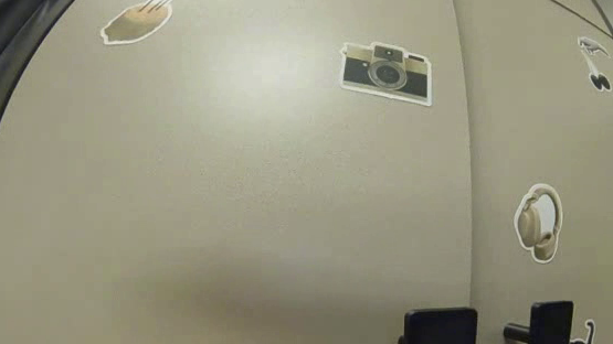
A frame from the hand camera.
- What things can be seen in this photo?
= Camera sticker, headphones sticker, cherry sticker, a partly visible brown sticker, black gripper fingers
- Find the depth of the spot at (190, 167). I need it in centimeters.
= 16.1
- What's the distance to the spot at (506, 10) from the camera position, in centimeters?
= 25.3
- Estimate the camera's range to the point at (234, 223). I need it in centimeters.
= 15.5
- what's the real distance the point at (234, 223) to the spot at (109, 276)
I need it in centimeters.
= 6.6
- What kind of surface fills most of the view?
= A plain beige-grey panel
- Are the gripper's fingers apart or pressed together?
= The gripper's fingers are apart.
